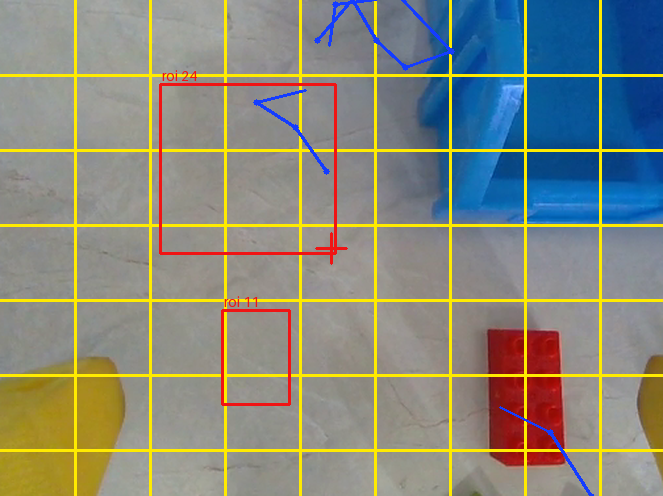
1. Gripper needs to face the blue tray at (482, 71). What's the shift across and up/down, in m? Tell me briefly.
Go 0.043 m to the right and 0.024 m up.
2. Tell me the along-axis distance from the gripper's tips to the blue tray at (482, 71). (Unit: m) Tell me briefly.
0.140 m more.
